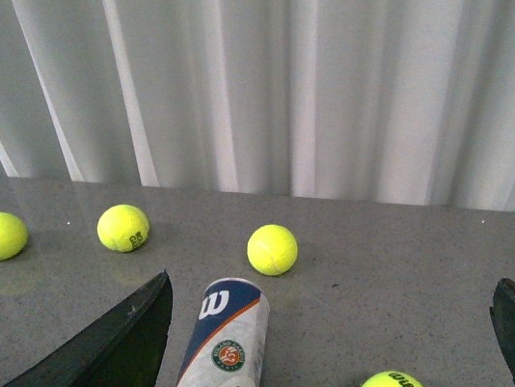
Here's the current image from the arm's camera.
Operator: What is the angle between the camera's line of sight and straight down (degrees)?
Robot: approx. 62 degrees
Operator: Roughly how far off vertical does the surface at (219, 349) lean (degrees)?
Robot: approx. 82 degrees
